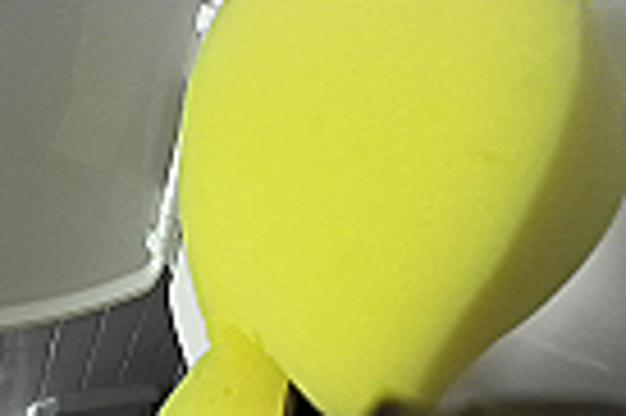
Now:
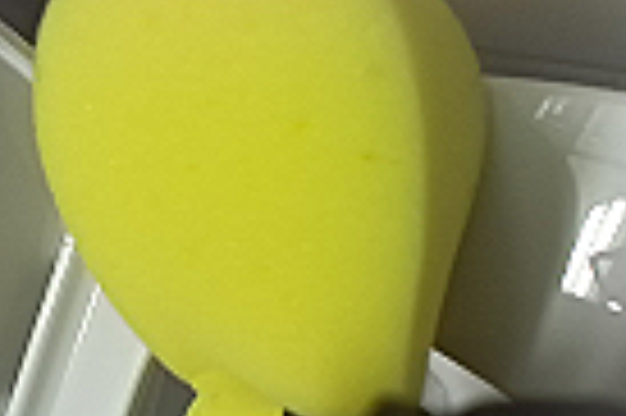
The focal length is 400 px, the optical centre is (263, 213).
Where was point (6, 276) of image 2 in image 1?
[158, 91]
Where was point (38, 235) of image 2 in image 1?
[178, 57]
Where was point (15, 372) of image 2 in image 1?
[168, 170]
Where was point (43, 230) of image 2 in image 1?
[181, 54]
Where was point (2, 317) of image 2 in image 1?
[157, 125]
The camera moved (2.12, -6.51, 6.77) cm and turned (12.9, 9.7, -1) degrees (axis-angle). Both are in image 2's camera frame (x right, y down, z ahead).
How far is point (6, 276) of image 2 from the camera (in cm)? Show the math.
Same point in image 1: (158, 91)
Lens distortion: small
With the camera's turn undone = (158, 91) rotated by (-12.9, -9.7, 1) degrees = (89, 178)
Parallax in y = 178 − 276 = -98 px
Pixels from centre = 178 − 213 = -35 px
Depth = (focal length × move down − pixels from centre × move ahead) ÷ parallax = (400 × (-6.51) − (-35) × 6.77) ÷ (-98) = (-2604 − (-236.95)) ÷ (-98) = -2367.05 ÷ (-98) = 24.2 cm
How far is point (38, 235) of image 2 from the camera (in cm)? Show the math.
Same point in image 1: (178, 57)
Lens distortion: small
With the camera's turn undone = (178, 57) rotated by (-12.9, -9.7, 1) degrees = (113, 147)
Parallax in y = 147 − 235 = -88 px
Pixels from centre = 147 − 213 = -66 px
Depth = (focal length × move down − pixels from centre × move ahead) ÷ parallax = (400 × (-6.51) − (-66) × 6.77) ÷ (-88) = (-2604 − (-446.82)) ÷ (-88) = -2157.18 ÷ (-88) = 24.5 cm
